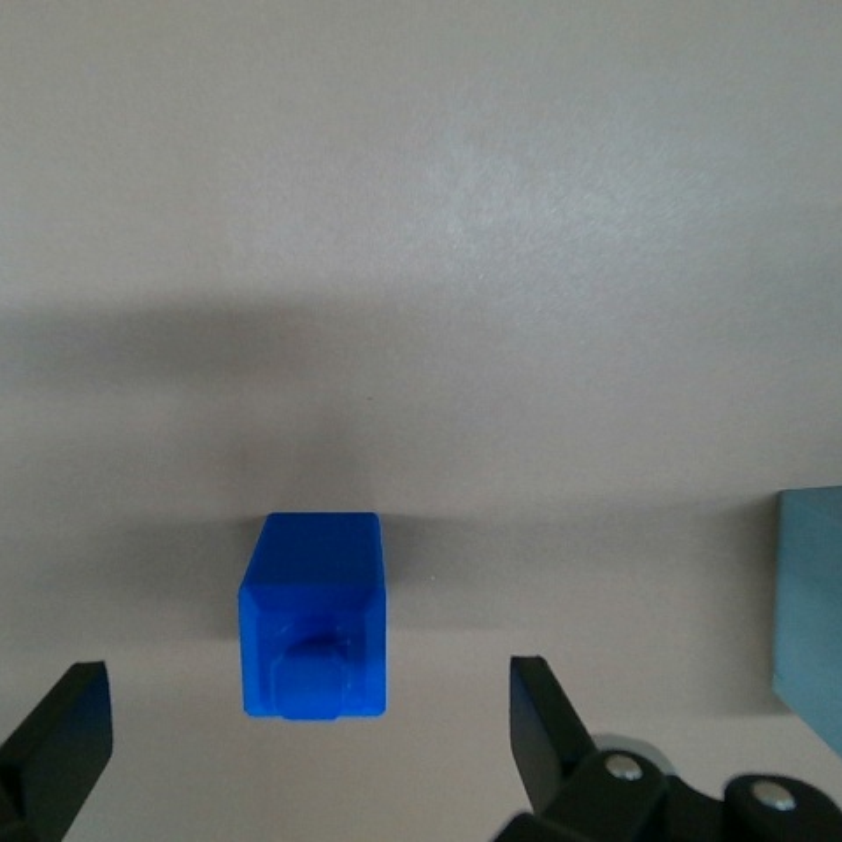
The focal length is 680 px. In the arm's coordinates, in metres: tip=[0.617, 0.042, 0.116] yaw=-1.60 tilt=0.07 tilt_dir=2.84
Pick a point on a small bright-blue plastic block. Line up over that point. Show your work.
Small bright-blue plastic block: at (313, 586)
Going straight down, the gripper lands at: (341, 495)
Offset right in the image ~ -0.006 m
Offset up in the image ~ -0.008 m
Image right, in the arm's axes = (cos(yaw), sin(yaw)) = (cos(-1.60), sin(-1.60)) = (-0.029, -1.000)
Image up, in the arm's axes = (-sin(yaw), cos(yaw)) = (1.000, -0.029)
Move = offset right * image right + offset up * image up = -0.006 * (-0.029, -1.000) + (-0.008) * (1.000, -0.029) = (-0.008, 0.006) m
Goal = tip + move = (0.617, 0.042) + (-0.008, 0.006) = (0.609, 0.048) m
Length of the move = sqrt((-0.008)**2 + 0.006**2) = 0.010 m
Lined up to begin with (within 0.02 m)? 0.010 < 0.02, so yes
